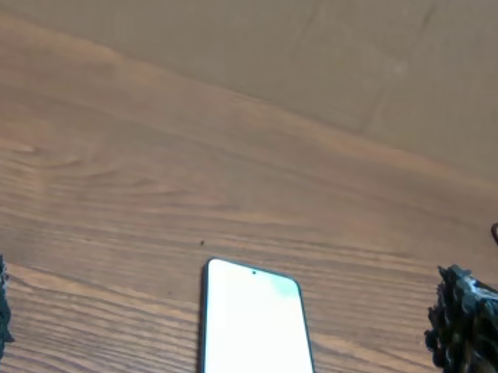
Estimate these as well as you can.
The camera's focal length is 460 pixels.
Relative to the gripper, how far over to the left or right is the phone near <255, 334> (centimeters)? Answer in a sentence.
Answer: Relative to the jaws, the side-to-side position of the phone near <255, 334> is 1.9cm to the right.
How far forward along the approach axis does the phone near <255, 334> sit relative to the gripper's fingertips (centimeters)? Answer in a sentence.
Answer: Measured along the approach axis, the fingertips are short of the phone near <255, 334> by 13.6cm.
